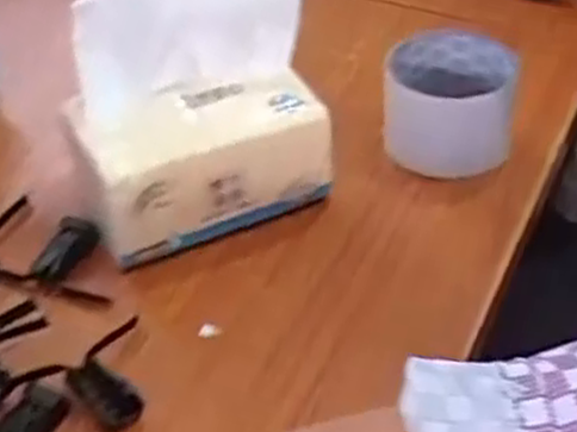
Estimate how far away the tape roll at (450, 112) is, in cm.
61.8
